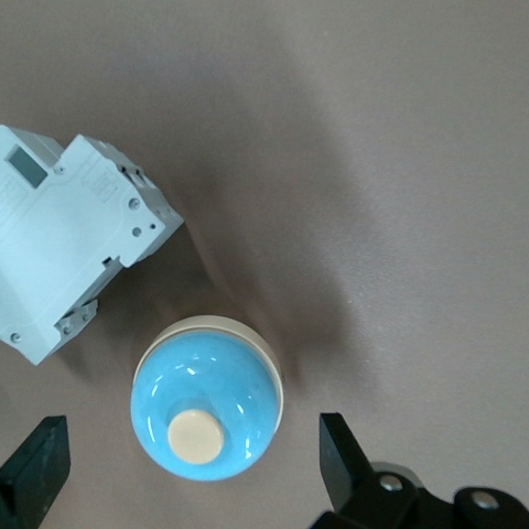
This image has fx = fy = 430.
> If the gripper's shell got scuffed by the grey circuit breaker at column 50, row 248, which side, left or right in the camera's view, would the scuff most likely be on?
left
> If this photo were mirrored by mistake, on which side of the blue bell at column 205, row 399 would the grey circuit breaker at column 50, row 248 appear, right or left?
right
